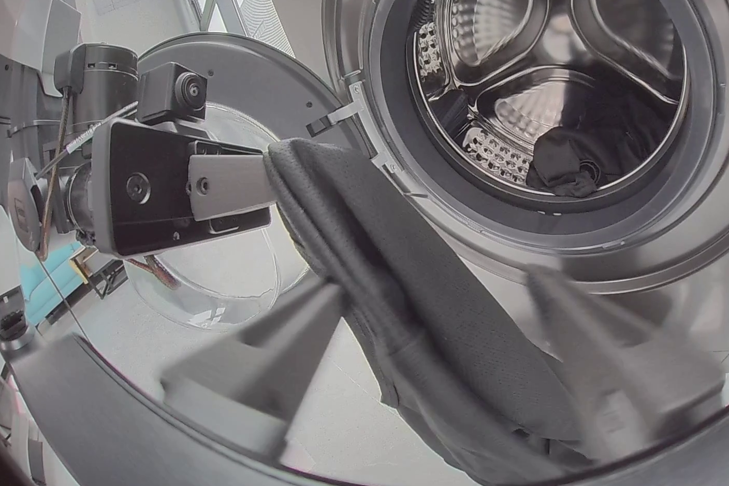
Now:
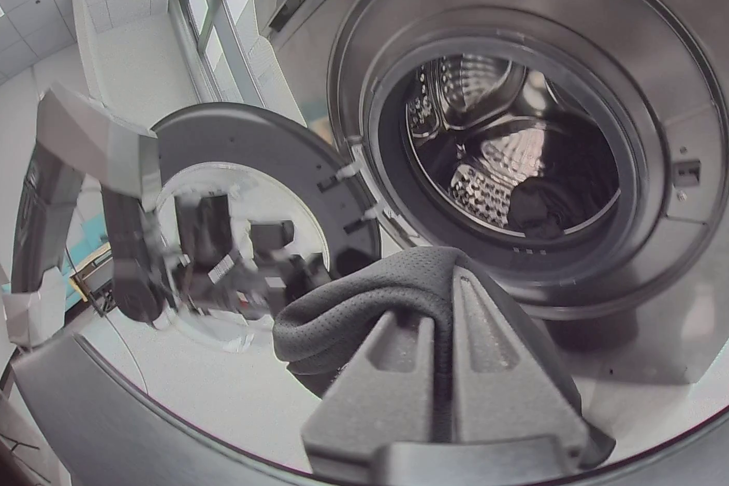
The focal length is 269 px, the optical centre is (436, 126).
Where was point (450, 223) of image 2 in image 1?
[464, 181]
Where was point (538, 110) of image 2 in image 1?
[561, 61]
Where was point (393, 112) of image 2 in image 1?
[398, 40]
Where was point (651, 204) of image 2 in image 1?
[728, 123]
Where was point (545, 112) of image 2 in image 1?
[569, 63]
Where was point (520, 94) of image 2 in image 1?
[540, 42]
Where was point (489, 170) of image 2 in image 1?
[503, 134]
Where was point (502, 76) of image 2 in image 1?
[521, 21]
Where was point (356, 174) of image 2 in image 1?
[354, 116]
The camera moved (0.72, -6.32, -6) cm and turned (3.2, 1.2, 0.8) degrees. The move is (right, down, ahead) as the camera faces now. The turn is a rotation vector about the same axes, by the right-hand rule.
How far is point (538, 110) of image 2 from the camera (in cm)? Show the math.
Match in image 1: (561, 61)
Lens distortion: too large to triangulate
Depth ≈ 50.3 cm
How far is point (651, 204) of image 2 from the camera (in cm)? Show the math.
Match in image 1: (728, 123)
Lens distortion: too large to triangulate
Depth ≈ 18.5 cm
